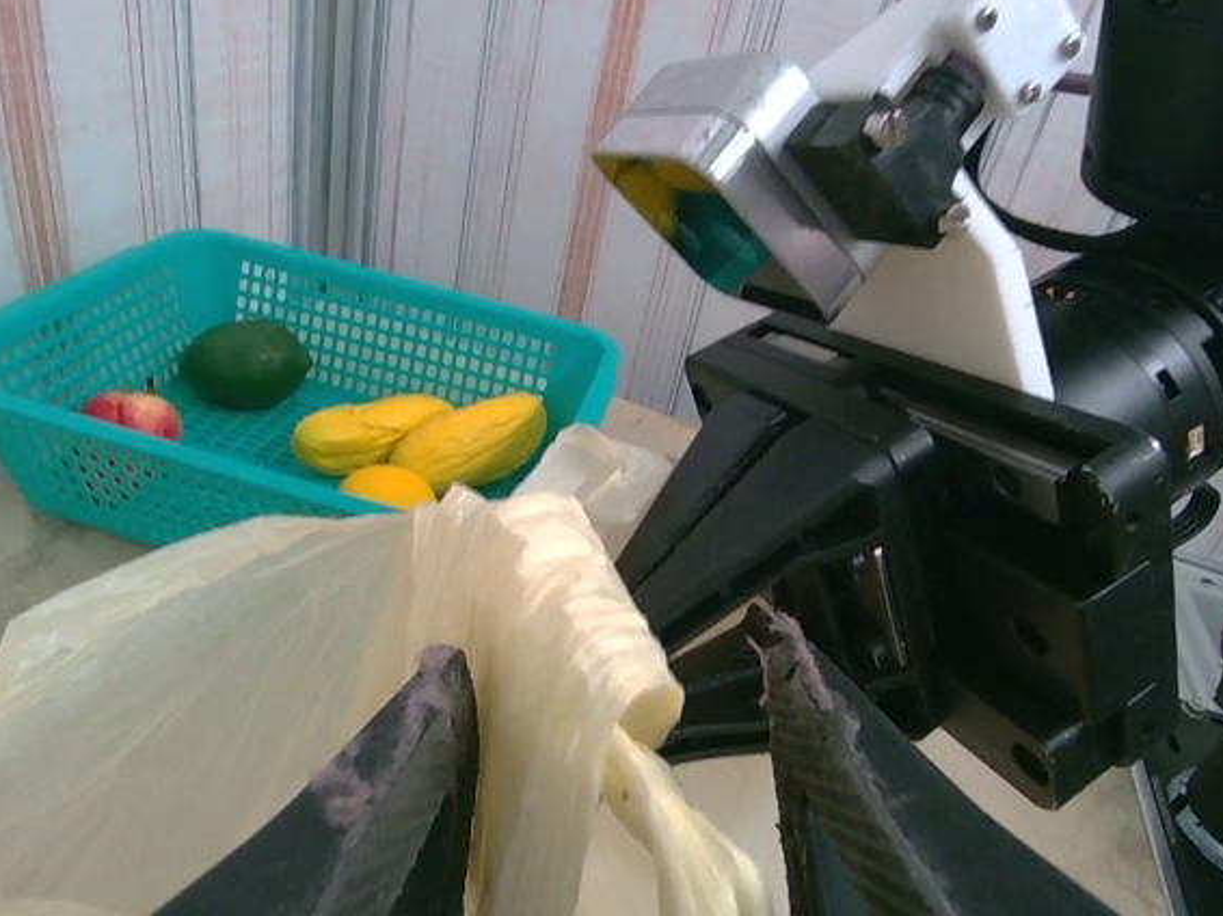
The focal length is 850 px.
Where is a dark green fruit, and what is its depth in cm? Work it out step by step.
Pixel: (243, 366)
Endpoints: (209, 400), (283, 327)
Apparent size = √((283 − 209)² + (400 − 327)²) = 104 px
Real size ≈ 7.3 cm
Distance from the camera = focal length × real size ÷ apparent size = 850 × 7.3 ÷ 104 = 59.7 cm
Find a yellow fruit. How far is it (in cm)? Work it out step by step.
Pixel: (474, 446)
Endpoints: (458, 409), (485, 484)
Apparent size = √((485 − 458)² + (484 − 409)²) = 80 px
Real size ≈ 5.5 cm
Distance from the camera = focal length × real size ÷ apparent size = 850 × 5.5 ÷ 80 = 58.4 cm
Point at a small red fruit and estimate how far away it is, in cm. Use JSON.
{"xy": [137, 409], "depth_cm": 52.0}
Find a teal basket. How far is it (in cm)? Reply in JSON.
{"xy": [109, 327], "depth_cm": 56.4}
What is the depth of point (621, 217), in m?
0.750
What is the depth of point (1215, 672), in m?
0.581
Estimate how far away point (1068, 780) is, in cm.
13.8
